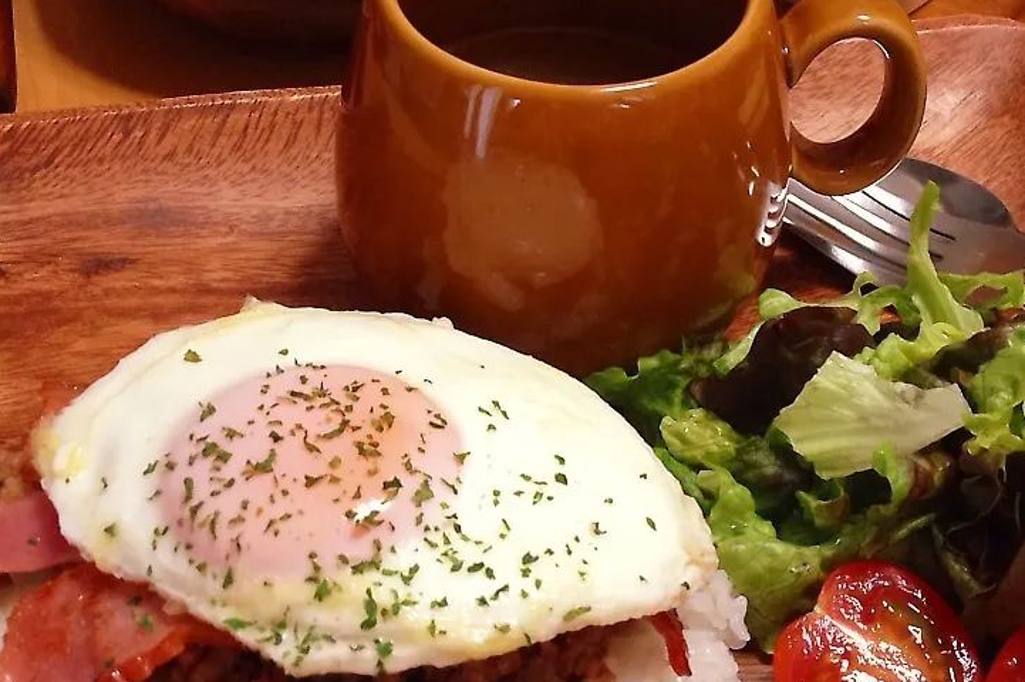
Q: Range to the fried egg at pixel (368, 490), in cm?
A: 39.6
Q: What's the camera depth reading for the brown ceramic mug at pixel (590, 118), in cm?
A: 41.2
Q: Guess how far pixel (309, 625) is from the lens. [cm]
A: 38.5
